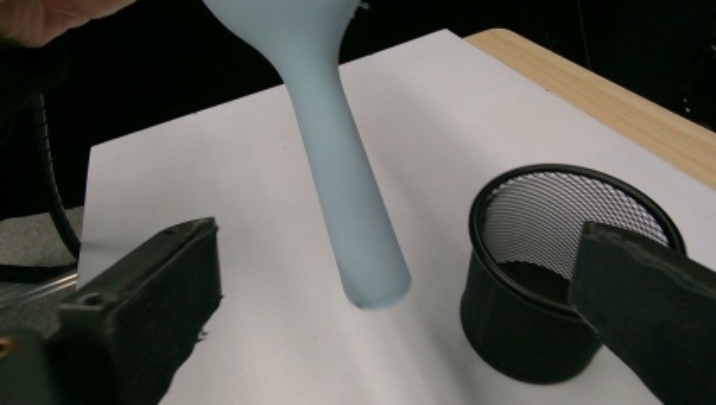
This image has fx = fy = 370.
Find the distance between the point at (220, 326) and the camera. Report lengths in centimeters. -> 27.0
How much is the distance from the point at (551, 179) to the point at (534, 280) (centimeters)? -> 8.6
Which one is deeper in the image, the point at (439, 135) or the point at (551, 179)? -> point at (439, 135)
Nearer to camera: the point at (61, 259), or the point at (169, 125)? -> point at (169, 125)
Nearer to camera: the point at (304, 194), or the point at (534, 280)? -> point at (534, 280)
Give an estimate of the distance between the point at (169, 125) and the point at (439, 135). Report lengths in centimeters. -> 33.2
